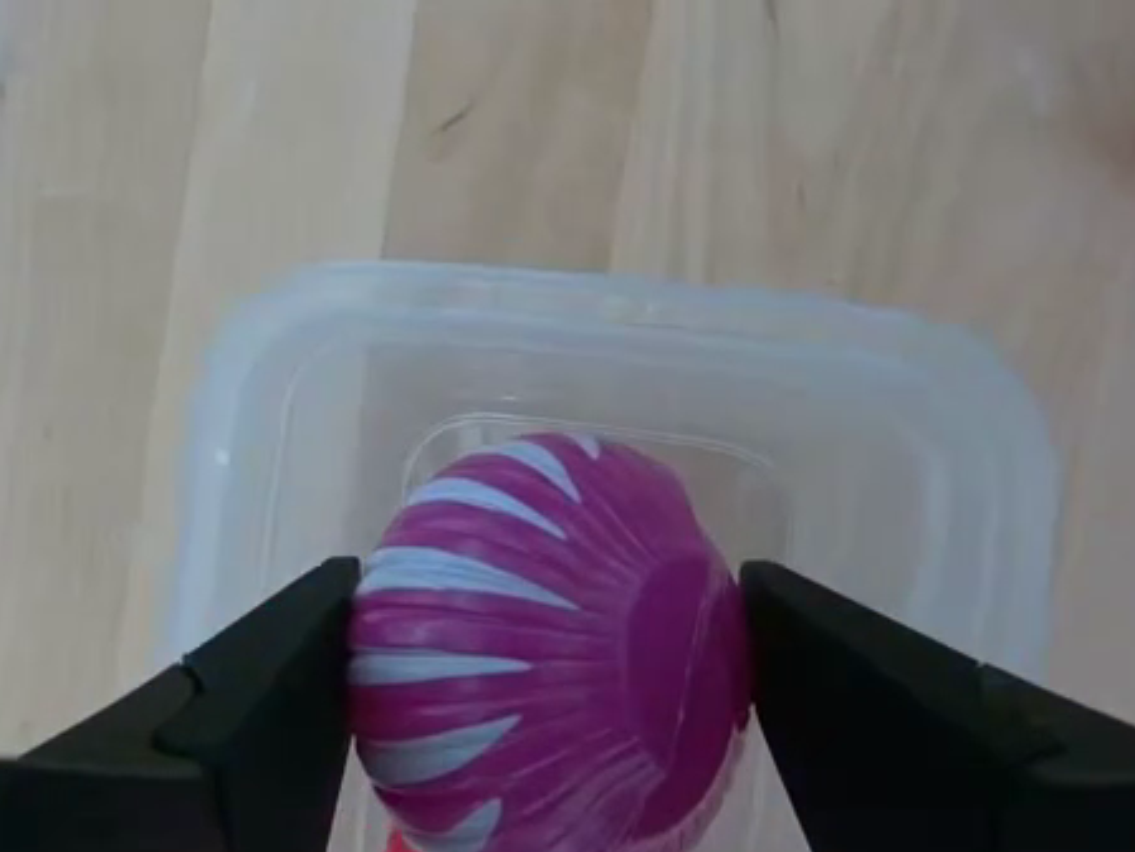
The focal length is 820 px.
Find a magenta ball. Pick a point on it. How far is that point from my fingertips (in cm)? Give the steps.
Where the fingertips would meet: at (565, 606), depth ~ 11.0 cm
Magenta ball: at (552, 673), depth ~ 8.2 cm
Forward = object depth - fingertip depth = 8.2 - 11.0 = -2.8 cm
Right of the fingertips ~ -0.4 cm
Down from the fingertips ~ 0.2 cm
Total distance = sqrt(forward**2 + right**2 + down**2) = sqrt((-2.8)**2 + (-0.4)**2 + 0.2**2) = 2.8 cm
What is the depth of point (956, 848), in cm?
6.5
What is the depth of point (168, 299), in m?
0.180
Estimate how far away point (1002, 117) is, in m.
0.150
